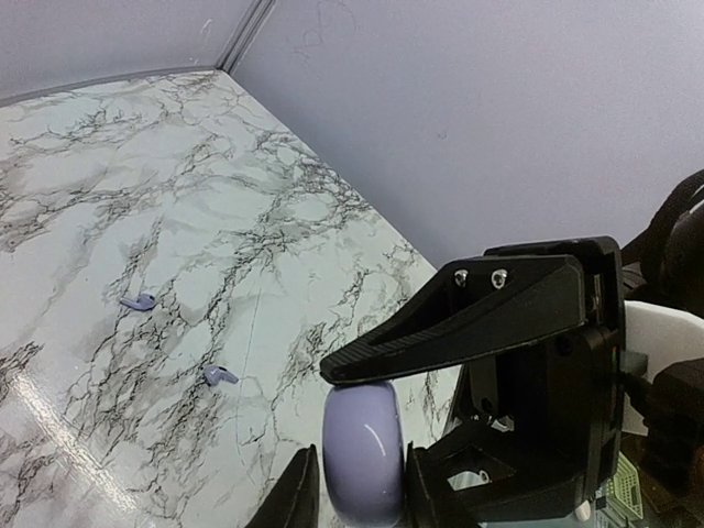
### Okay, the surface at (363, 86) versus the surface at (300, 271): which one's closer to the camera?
The surface at (300, 271)

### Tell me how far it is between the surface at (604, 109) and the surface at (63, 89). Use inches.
32.8 in

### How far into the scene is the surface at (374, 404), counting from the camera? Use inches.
3.6 in

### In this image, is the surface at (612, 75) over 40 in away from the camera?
Nope

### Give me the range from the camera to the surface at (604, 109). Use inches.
19.1 in

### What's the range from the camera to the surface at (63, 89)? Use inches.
14.4 in

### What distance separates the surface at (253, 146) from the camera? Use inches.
22.0 in

